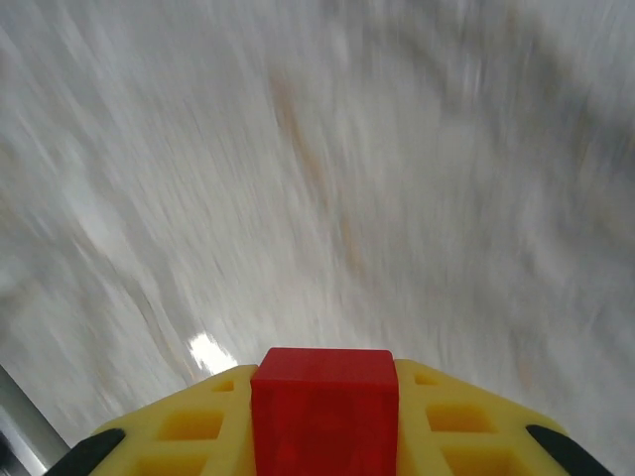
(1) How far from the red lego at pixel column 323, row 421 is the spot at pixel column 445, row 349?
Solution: 12.0 cm
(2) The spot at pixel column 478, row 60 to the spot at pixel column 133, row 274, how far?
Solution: 21.0 cm
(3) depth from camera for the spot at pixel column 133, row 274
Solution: 20.5 cm
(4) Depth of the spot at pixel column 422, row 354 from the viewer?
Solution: 18.0 cm
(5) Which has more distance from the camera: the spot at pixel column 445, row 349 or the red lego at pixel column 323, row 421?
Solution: the spot at pixel column 445, row 349
